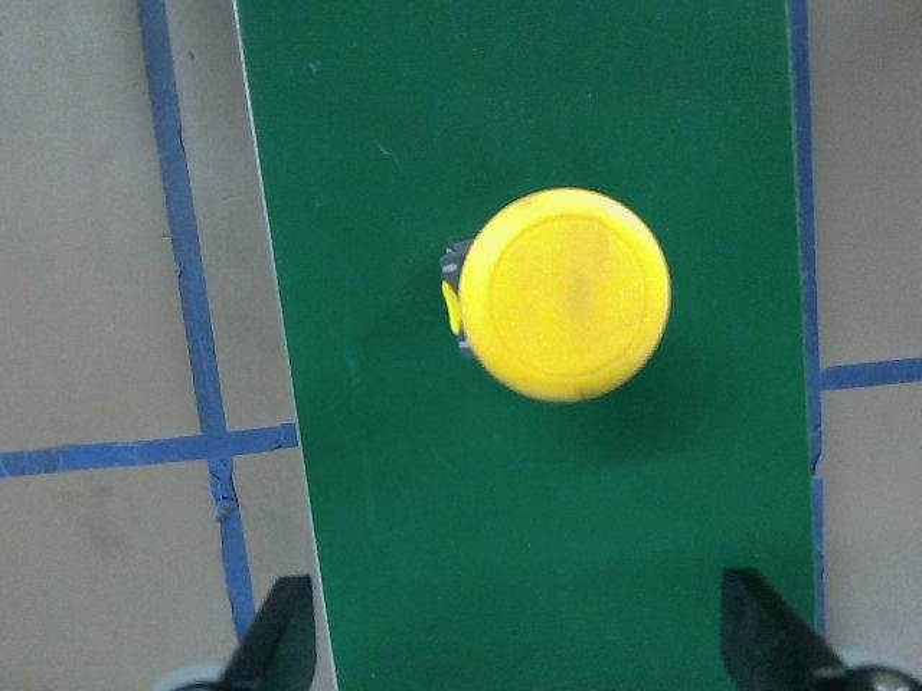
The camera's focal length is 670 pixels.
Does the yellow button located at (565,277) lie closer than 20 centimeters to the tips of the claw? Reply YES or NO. YES.
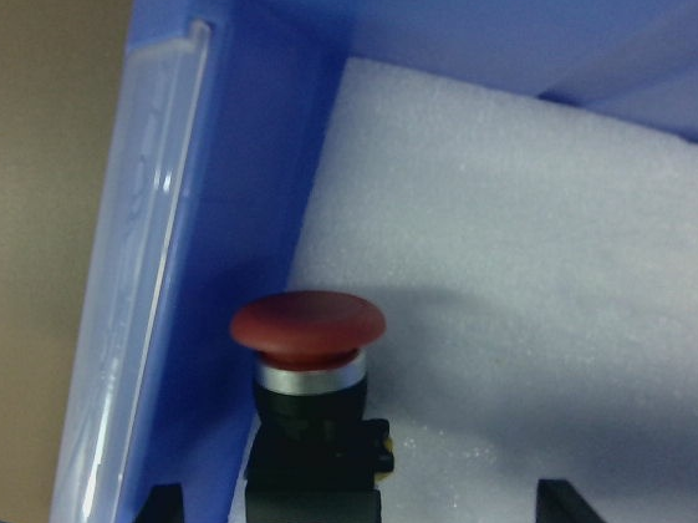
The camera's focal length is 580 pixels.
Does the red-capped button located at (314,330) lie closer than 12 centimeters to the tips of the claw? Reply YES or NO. YES.
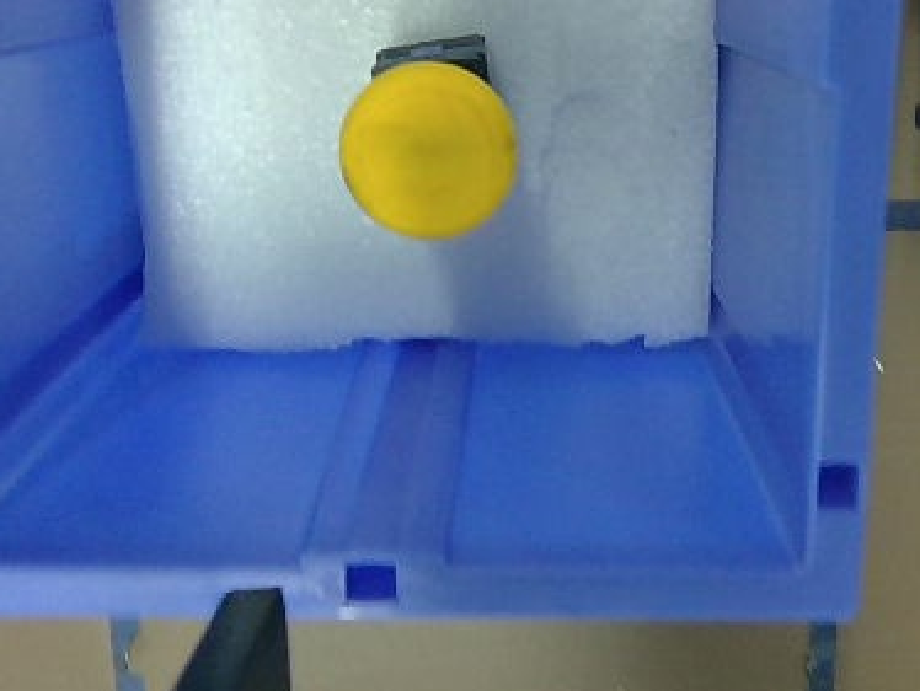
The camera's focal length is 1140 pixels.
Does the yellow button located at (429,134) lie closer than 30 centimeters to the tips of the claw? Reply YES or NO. YES.
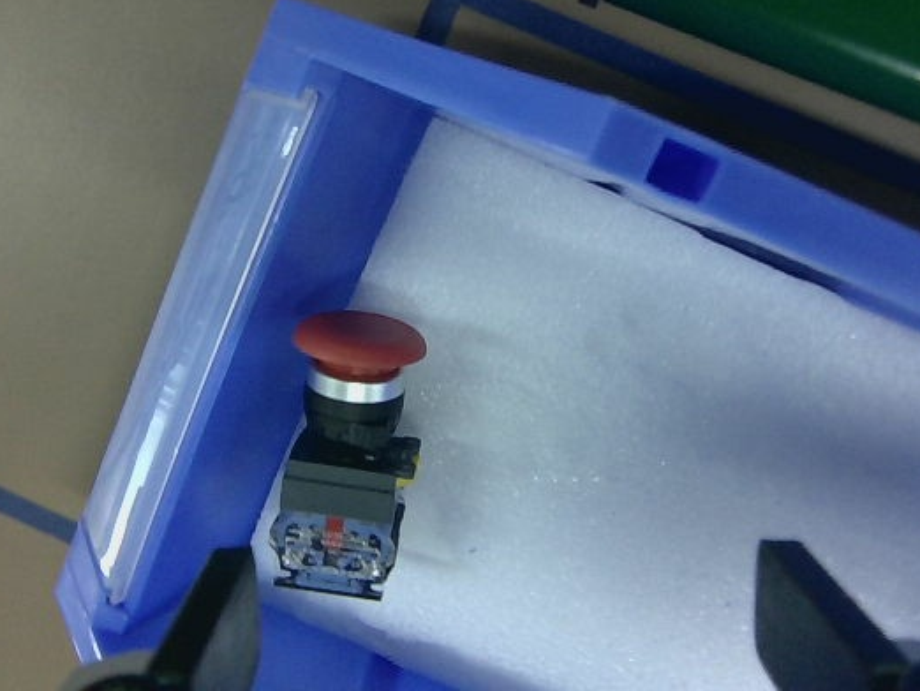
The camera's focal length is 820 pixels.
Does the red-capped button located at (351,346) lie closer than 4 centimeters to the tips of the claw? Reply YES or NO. NO.
